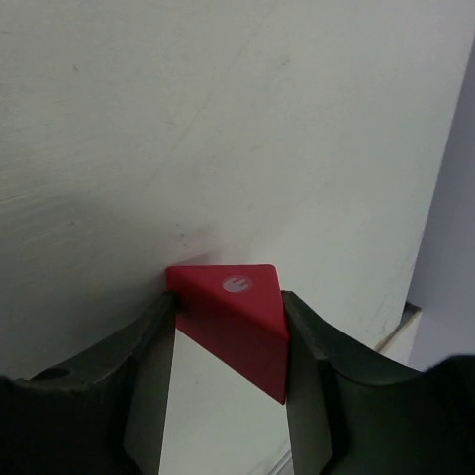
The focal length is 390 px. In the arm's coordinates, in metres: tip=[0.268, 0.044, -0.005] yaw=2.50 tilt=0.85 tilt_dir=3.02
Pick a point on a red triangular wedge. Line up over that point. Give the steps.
Red triangular wedge: at (238, 341)
Where the gripper would land: (203, 276)
Offset right in the picture ~ -0.017 m, ignoring height (the point only appears right of the landing spot because of the viewpoint)
Offset up in the picture ~ 0.000 m
Picture right, in the arm's axes = (cos(yaw), sin(yaw)) = (cos(2.50), sin(2.50)) = (-0.801, 0.598)
Picture up, in the arm's axes = (-sin(yaw), cos(yaw)) = (-0.598, -0.801)
Move = offset right * picture right + offset up * picture up = -0.017 * (-0.801, 0.598) + 0.000 * (-0.598, -0.801) = (0.014, -0.010) m
Goal = tip + move = (0.268, 0.044) + (0.014, -0.010) = (0.282, 0.034) m
Length of the move = sqrt(0.014**2 + (-0.010)**2) = 0.017 m
Lined up to begin with (within 0.02 m)? 0.017 < 0.02, so yes
